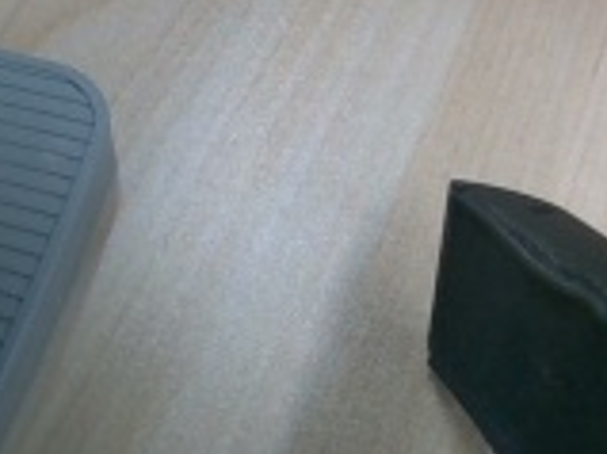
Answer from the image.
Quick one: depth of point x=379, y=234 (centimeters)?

12.4 cm

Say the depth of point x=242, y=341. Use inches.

4.5 in

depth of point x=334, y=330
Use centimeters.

11.6 cm

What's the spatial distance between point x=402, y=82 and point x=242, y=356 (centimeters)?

5.3 cm

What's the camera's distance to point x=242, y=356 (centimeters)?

11.3 cm

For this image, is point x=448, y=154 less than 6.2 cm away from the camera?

No

